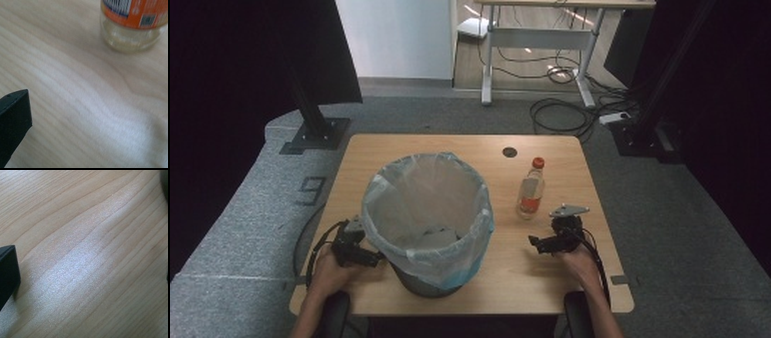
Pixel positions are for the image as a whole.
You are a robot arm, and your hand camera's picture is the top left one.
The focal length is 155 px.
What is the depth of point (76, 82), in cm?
13.4
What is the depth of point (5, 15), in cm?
17.6
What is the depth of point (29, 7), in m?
0.181
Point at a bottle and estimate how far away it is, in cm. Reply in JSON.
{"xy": [135, 21], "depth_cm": 11.3}
